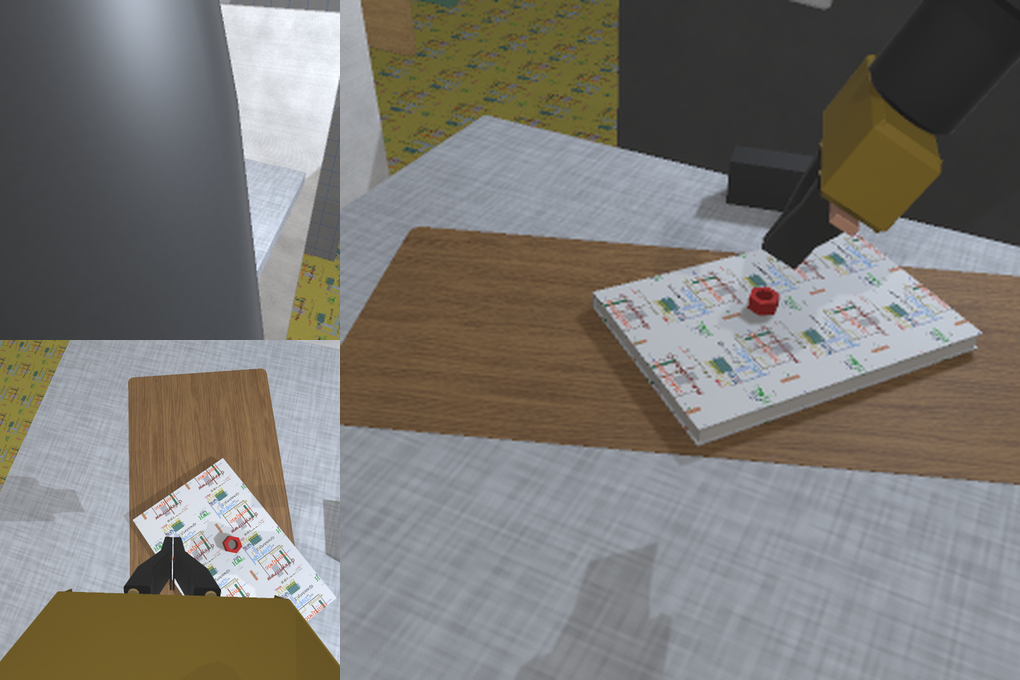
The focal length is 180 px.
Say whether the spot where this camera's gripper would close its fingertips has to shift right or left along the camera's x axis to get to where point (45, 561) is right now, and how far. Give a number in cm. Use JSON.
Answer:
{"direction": "left", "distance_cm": 17.4}

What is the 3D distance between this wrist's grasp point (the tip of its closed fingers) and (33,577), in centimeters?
22.2

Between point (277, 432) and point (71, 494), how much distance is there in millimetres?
320

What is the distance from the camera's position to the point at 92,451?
26.8 cm

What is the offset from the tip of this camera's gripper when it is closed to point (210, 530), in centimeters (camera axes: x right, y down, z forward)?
(5.1, -0.4, 9.0)

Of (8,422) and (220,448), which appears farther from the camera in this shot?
(8,422)

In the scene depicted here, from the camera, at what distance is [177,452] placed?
10.37 inches

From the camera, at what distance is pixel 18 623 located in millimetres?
231

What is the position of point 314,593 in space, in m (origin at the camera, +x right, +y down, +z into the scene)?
(0.174, 0.101, 0.213)

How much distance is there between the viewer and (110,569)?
239 mm

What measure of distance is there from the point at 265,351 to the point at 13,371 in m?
1.626

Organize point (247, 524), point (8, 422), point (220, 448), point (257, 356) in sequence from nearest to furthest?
1. point (247, 524)
2. point (220, 448)
3. point (257, 356)
4. point (8, 422)

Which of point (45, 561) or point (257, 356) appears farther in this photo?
point (257, 356)

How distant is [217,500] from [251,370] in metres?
0.227

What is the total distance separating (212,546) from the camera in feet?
0.741

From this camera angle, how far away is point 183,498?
237 mm

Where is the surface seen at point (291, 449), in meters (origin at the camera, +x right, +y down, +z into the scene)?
(0.179, -0.088, 0.259)

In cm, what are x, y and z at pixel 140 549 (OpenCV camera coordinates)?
(-4.0, 5.4, 24.1)

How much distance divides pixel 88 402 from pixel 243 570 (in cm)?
33.9

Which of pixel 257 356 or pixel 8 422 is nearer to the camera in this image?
pixel 257 356

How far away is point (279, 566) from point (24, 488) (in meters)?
0.369

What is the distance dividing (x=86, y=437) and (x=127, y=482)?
99 millimetres

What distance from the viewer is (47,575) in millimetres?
240

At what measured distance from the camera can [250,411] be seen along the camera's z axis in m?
0.271

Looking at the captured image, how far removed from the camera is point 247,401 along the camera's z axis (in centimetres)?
27.4

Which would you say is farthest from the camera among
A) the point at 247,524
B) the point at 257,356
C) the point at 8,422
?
the point at 8,422

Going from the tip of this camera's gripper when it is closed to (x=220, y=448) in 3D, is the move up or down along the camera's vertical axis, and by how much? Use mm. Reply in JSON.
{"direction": "up", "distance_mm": 122}
